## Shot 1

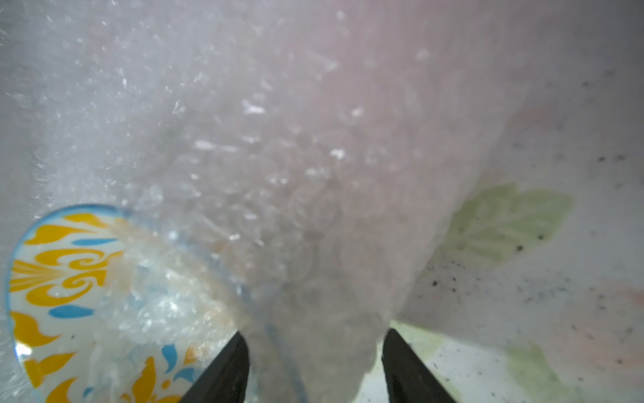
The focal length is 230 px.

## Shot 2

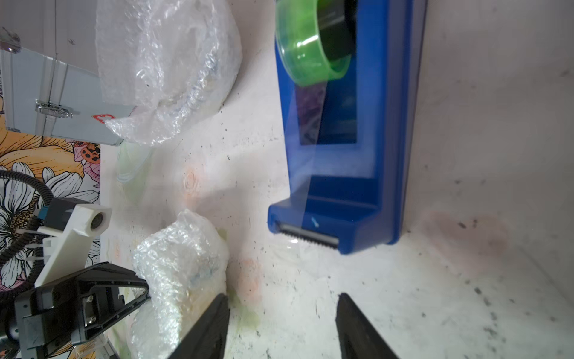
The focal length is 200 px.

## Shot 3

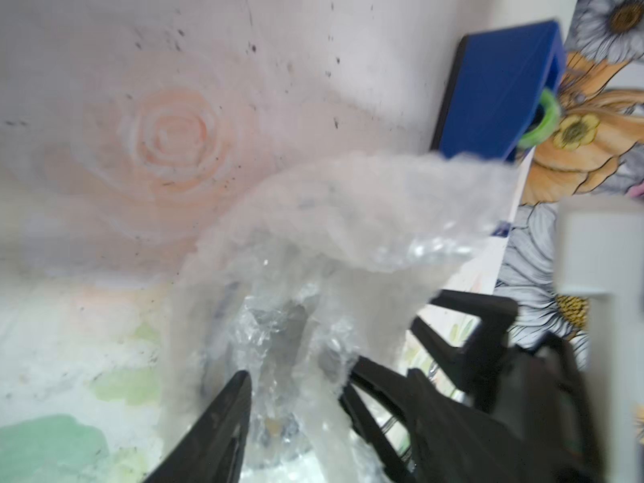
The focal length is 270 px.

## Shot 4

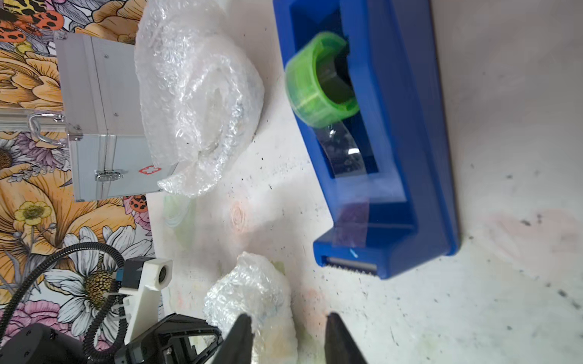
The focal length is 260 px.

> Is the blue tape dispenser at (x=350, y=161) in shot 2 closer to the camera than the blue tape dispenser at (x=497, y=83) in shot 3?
Yes
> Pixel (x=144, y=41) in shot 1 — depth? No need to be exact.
~0.10m
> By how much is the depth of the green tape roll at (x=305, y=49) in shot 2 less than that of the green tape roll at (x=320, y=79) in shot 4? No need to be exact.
0.03m
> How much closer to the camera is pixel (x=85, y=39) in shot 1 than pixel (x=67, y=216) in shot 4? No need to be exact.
0.58m
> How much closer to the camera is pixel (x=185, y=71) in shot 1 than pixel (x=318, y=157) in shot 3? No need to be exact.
0.05m
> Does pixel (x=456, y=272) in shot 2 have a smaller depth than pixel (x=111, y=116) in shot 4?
Yes
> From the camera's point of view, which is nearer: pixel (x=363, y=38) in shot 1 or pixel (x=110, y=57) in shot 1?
Pixel (x=363, y=38) in shot 1
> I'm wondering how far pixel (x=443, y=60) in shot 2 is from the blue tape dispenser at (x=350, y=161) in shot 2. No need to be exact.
~0.08m
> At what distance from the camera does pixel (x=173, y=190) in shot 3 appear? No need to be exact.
~0.11m
